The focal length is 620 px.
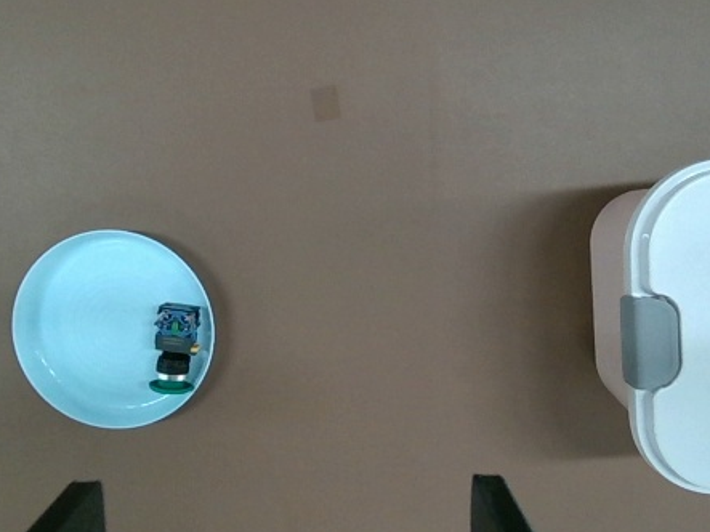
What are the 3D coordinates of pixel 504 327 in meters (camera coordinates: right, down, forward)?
(0.138, 0.057, 0.584)

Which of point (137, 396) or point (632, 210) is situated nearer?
point (632, 210)

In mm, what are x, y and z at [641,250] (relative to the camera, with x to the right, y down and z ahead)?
(193, -10, 424)

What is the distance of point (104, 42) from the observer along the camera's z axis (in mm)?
541

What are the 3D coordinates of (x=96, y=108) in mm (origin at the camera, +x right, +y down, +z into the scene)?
(-234, -143, 548)

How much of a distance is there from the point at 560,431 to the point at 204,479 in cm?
34.3

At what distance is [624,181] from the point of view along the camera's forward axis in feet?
1.867

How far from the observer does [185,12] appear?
0.540m

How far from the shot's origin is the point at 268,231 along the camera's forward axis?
1.860 feet

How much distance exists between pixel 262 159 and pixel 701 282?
36.0 centimetres

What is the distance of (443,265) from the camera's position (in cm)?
57.5

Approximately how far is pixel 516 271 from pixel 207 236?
0.286 metres

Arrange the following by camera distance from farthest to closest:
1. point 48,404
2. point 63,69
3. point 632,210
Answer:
point 48,404
point 63,69
point 632,210

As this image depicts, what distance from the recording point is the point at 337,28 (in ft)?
1.789

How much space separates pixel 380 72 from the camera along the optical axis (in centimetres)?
55.1

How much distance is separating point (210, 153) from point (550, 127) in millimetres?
307

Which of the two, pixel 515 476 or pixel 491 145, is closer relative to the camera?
pixel 491 145

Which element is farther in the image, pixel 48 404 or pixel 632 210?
pixel 48 404

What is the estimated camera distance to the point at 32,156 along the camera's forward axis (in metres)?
0.553

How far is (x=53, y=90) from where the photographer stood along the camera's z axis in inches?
21.47

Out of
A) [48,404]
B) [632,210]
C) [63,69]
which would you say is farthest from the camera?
[48,404]

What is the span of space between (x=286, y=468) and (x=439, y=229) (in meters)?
0.270

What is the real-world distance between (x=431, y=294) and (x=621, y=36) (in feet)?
0.932
